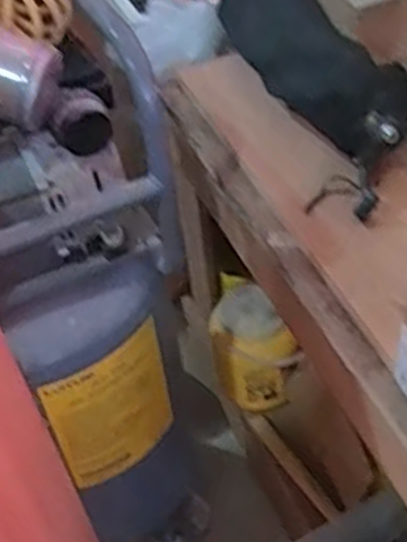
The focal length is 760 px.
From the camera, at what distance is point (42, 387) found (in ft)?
3.10

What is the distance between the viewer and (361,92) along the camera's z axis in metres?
0.78

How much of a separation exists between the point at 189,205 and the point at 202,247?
0.08 m

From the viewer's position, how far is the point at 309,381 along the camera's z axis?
1.25 metres

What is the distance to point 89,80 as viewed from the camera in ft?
2.63

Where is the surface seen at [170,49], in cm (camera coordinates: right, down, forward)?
(-4.2, -28.6, 103.9)

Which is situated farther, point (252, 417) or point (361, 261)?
point (252, 417)

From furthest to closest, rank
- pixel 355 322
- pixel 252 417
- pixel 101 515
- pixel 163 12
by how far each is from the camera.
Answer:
pixel 252 417, pixel 101 515, pixel 163 12, pixel 355 322

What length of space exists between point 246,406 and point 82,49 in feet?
2.40

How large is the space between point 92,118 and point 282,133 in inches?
9.62

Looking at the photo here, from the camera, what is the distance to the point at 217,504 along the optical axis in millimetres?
1474

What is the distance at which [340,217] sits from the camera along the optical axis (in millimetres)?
817

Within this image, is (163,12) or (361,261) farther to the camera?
(163,12)

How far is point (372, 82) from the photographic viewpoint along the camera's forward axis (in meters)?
0.77

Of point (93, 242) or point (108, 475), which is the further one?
point (108, 475)

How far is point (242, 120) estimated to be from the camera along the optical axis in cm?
93.1

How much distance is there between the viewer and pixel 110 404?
1020mm

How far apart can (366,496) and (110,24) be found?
28.11 inches

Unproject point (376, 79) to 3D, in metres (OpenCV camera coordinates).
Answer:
(0.172, -0.189, 0.775)

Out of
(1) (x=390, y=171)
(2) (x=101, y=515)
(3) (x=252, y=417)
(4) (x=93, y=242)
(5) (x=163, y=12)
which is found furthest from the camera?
(3) (x=252, y=417)

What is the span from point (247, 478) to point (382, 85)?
92.9cm

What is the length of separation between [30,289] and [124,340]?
0.13 meters

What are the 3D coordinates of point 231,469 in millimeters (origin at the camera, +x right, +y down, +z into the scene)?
(56, 402, 1518)
